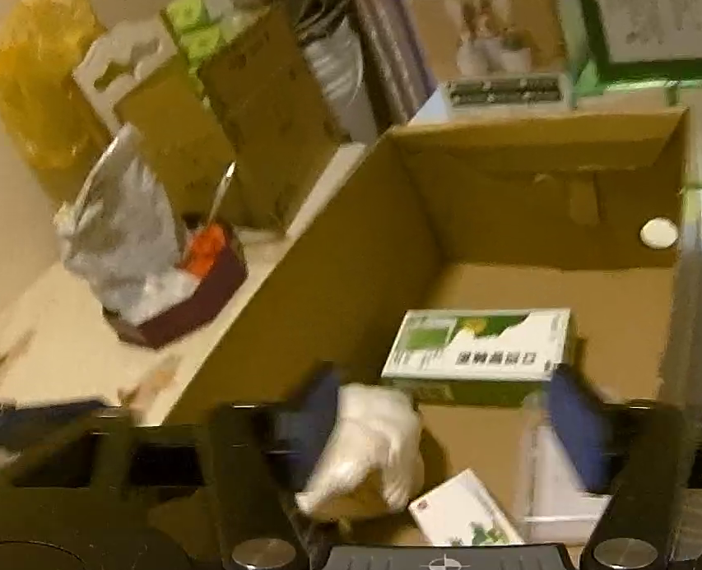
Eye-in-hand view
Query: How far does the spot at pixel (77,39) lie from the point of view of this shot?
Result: 134 cm
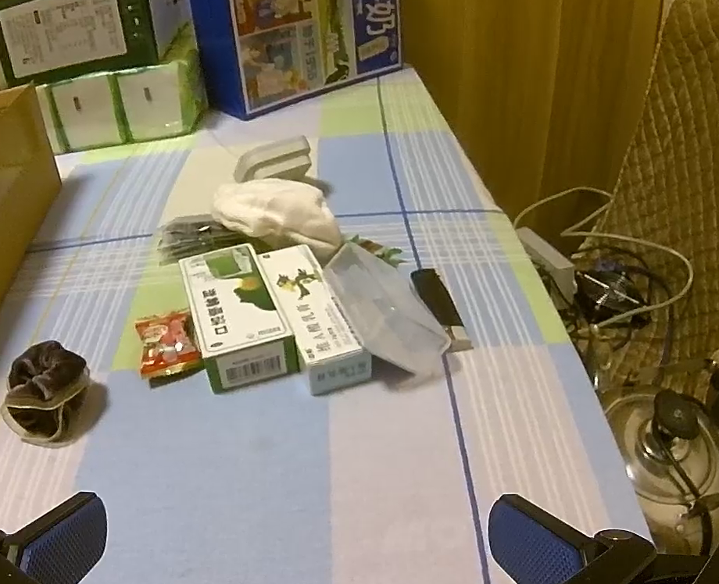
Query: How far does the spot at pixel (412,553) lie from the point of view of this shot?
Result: 27 cm
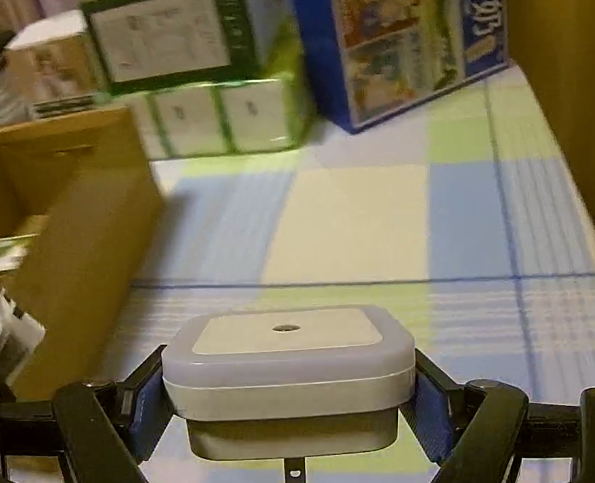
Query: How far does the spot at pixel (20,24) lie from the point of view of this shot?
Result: 156 cm
